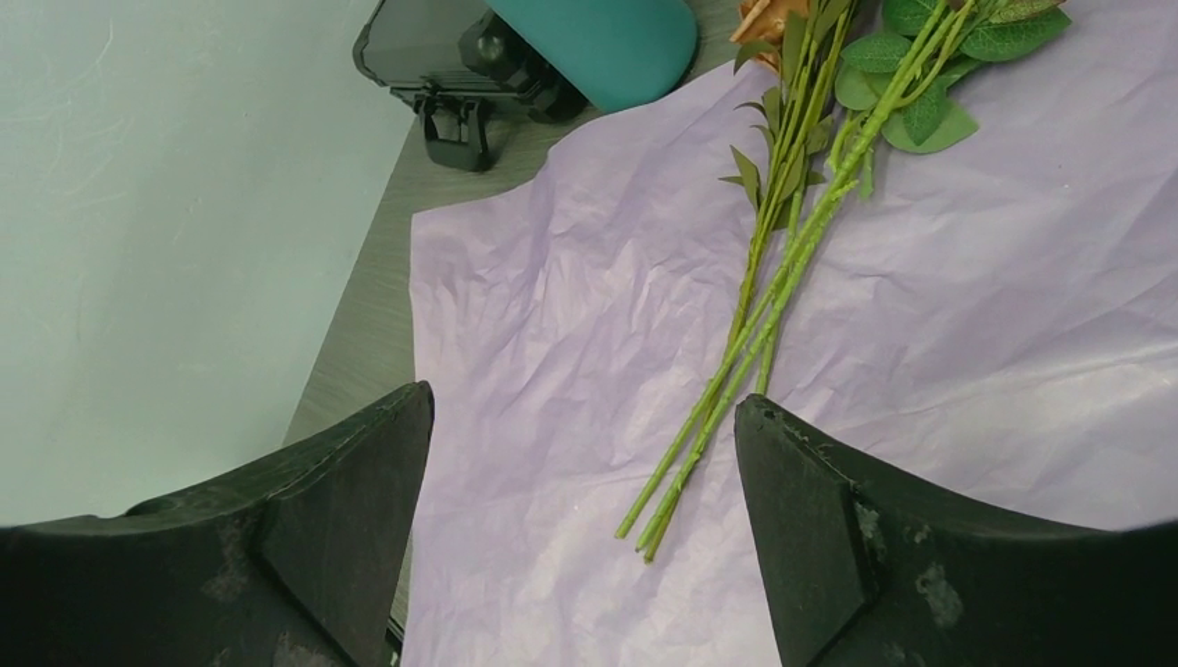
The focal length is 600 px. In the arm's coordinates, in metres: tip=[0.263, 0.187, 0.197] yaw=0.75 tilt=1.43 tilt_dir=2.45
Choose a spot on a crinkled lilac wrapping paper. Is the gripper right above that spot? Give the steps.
Crinkled lilac wrapping paper: at (980, 346)
Where the gripper would land: (852, 518)
Error right in the picture ≈ 0.069 m
Error up in the picture ≈ 0.059 m
Picture right, in the arm's axes = (cos(yaw), sin(yaw)) = (cos(0.75), sin(0.75)) = (0.732, 0.682)
Picture up, in the arm's axes = (-sin(yaw), cos(yaw)) = (-0.682, 0.732)
Move = error right * picture right + error up * picture up = 0.069 * (0.732, 0.682) + 0.059 * (-0.682, 0.732) = (0.010, 0.090) m
Target = tip + move = (0.263, 0.187) + (0.010, 0.090) = (0.273, 0.277) m
Distance to move = sqrt(0.010^2 + 0.090^2) = 0.091 m
Lined up (within 0.02 m)? 0.091 >= 0.02, so no
